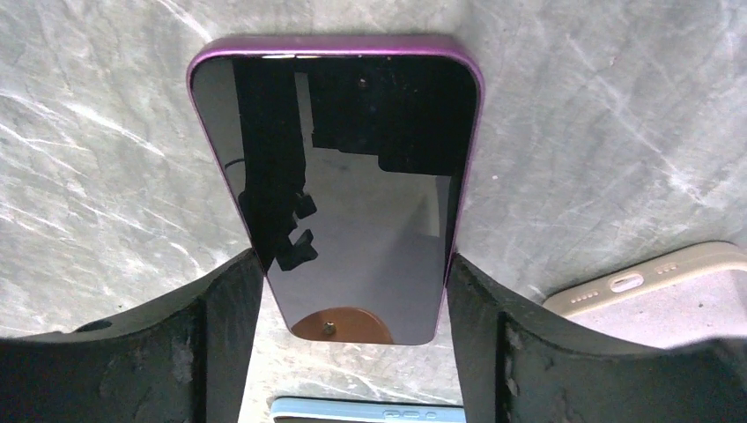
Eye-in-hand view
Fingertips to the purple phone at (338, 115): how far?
About 6.8 cm.
